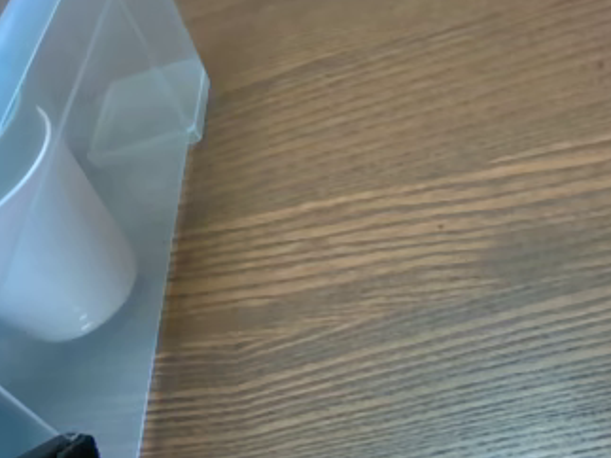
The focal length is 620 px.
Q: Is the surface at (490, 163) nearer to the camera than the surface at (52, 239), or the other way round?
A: the surface at (52, 239)
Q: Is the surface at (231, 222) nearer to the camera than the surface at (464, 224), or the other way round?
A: the surface at (464, 224)
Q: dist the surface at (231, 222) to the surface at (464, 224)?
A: 11.5 centimeters
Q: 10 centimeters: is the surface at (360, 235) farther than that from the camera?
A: yes
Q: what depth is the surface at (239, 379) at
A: 24.9 centimeters
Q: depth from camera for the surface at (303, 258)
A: 27.8 centimeters
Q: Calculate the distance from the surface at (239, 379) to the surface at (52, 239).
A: 8.8 centimeters
